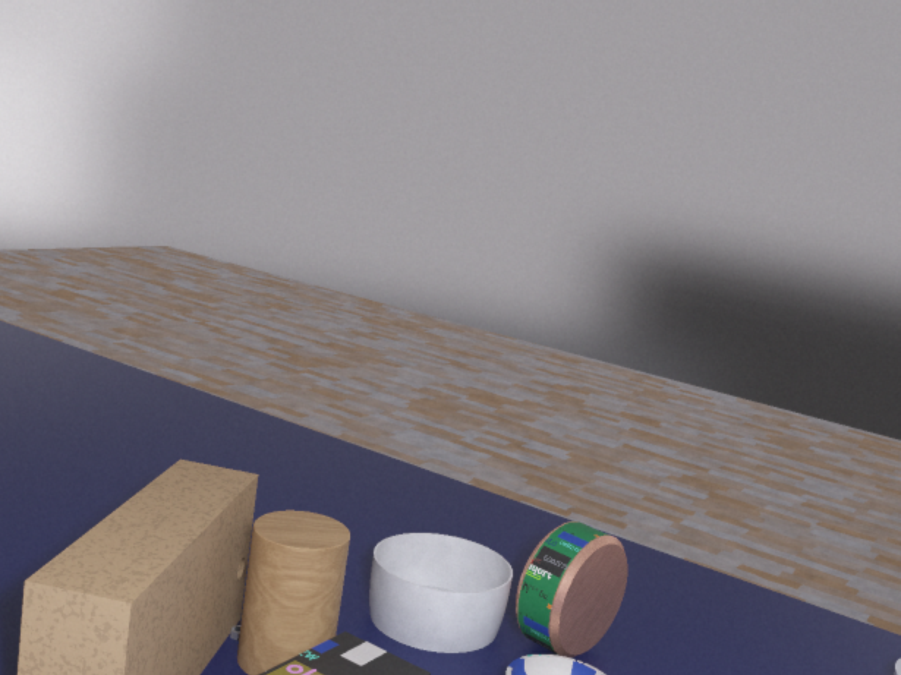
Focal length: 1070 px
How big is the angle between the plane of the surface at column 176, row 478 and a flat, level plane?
0 degrees
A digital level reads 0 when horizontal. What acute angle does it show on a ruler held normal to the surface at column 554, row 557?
45 degrees
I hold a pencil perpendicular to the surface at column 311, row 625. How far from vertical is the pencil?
90 degrees
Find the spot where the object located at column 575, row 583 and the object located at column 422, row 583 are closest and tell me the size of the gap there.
1 cm
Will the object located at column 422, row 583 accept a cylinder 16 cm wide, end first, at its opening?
nope
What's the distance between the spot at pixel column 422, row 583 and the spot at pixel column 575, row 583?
14 cm
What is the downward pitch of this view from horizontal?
11 degrees
